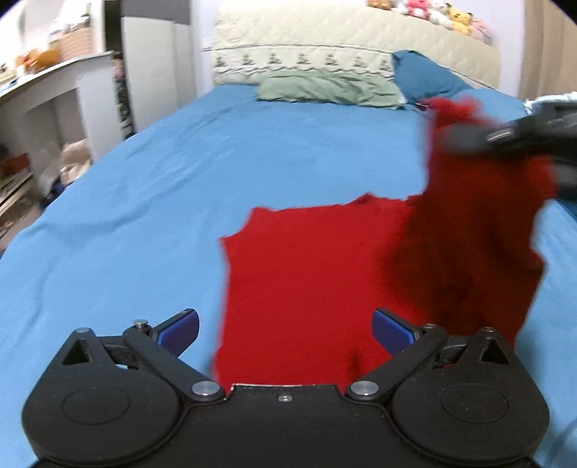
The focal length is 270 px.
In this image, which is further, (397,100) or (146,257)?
(397,100)

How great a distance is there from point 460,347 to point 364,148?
538 millimetres

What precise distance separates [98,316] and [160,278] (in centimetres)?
7.5

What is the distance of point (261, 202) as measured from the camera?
353mm

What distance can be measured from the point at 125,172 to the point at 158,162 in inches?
2.69

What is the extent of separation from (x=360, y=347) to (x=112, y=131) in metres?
0.951

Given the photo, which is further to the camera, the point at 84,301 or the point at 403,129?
the point at 403,129

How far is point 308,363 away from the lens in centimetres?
17.9

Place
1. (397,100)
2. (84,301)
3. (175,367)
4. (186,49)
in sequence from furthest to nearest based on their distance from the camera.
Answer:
(186,49)
(397,100)
(84,301)
(175,367)

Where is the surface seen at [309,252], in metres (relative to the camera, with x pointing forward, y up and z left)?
(0.276, -0.003, -0.023)

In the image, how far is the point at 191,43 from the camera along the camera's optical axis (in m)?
1.175

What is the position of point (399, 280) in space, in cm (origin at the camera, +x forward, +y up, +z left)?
(24.1, -3.0, -10.7)

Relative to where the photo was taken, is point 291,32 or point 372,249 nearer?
point 372,249

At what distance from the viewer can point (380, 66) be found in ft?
3.667

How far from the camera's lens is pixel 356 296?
0.230m

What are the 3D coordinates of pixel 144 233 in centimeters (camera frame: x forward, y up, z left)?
(29.1, 2.0, 17.4)

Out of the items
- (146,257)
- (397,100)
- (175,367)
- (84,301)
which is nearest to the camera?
(175,367)

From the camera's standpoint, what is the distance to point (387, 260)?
0.264m

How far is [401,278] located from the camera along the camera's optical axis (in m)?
0.242

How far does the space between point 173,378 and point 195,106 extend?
970mm

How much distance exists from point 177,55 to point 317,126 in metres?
1.132

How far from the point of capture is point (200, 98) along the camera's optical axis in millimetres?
921

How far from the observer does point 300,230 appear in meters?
0.303
